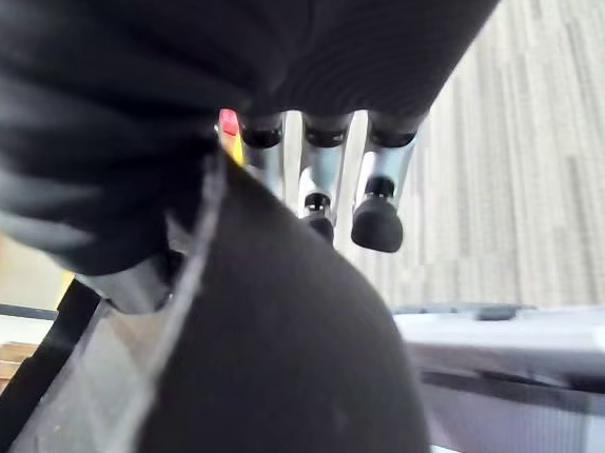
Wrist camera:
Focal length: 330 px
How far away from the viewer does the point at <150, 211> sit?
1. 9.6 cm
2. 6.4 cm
2
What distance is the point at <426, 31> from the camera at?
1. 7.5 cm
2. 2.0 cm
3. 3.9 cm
1
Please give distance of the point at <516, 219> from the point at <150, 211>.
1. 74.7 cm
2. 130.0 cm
1
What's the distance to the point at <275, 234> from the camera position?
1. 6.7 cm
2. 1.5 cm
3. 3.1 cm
1
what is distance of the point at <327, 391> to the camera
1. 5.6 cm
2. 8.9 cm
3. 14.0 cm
1
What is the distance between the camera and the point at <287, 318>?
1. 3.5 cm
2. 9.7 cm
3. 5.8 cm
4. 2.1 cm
3
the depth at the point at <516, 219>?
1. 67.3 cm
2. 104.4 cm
1
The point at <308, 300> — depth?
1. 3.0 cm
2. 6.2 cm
2
